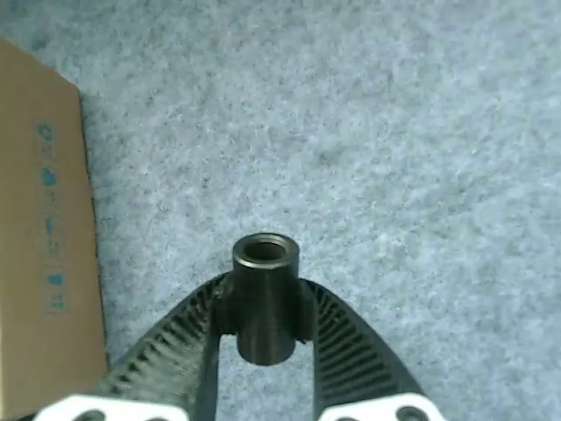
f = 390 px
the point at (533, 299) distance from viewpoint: 0.13 meters
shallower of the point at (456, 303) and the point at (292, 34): The point at (456, 303)
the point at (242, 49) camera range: 0.19 meters
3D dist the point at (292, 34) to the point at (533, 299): 0.15 meters
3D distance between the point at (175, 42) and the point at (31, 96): 0.07 meters
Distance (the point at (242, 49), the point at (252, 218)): 0.08 meters
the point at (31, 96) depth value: 0.18 meters
